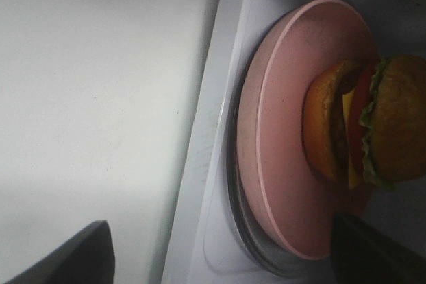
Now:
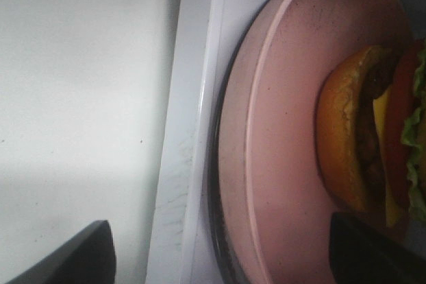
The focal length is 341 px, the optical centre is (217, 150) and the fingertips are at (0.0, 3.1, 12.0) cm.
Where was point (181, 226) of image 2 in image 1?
[206, 167]
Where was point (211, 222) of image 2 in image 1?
[227, 166]
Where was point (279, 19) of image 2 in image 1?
[284, 35]
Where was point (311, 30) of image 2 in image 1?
[305, 45]
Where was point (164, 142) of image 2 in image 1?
[196, 111]
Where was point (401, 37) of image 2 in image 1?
[369, 54]
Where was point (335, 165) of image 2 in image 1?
[314, 141]
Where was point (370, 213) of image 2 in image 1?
[339, 182]
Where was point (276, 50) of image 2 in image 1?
[280, 56]
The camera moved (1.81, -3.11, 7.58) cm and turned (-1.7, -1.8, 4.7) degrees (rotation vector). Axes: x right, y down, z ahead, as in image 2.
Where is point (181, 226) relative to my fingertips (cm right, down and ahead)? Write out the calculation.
Same point in image 1: (206, 167)
Lens distortion: small
Without the rotation = (206, 167) rotated by (1.7, 1.8, -4.7) degrees = (218, 157)
Parallax in y = 157 - 226 = -69 px
Pixels from centre = 157 - 150 = 7 px
Depth = (focal length * move down - pixels from centre * move ahead) / parallax = (341 * (-3.11) - 7 * 7.58) / (-69) = (-1060.51 - 53.06) / (-69) = -1113.57 / (-69) = 16.1 cm
Right of the camera = (x - centre x) * depth / focal length = (181 - 217) * 16.1 / 341 = -1.7 cm
Down from the camera = (y - centre y) * depth / focal length = (226 - 150) * 16.1 / 341 = 3.6 cm
Offset = (right, down, depth) - fingertips = (-1.7, 3.6, 16.1) - (0.0, 3.1, 12.0) = (-1.7, 0.5, 4.1) cm
Between the fingers? no
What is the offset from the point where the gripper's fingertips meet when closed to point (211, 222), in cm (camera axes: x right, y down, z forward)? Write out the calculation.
Same point in image 1: (227, 166)
Lens distortion: small
Without the rotation = (227, 166) rotated by (1.7, 1.8, -4.7) degrees = (239, 155)
Parallax in y = 155 - 222 = -67 px
Pixels from centre = 155 - 150 = 5 px
Depth = (focal length * move down - pixels from centre * move ahead) / parallax = (341 * (-3.11) - 5 * 7.58) / (-67) = (-1060.51 - 37.9) / (-67) = -1098.41 / (-67) = 16.4 cm
Right of the camera = (x - centre x) * depth / focal length = (211 - 217) * 16.4 / 341 = -0.3 cm
Down from the camera = (y - centre y) * depth / focal length = (222 - 150) * 16.4 / 341 = 3.5 cm
Offset = (right, down, depth) - fingertips = (-0.3, 3.5, 16.4) - (0.0, 3.1, 12.0) = (-0.3, 0.4, 4.4) cm
Between the fingers? no
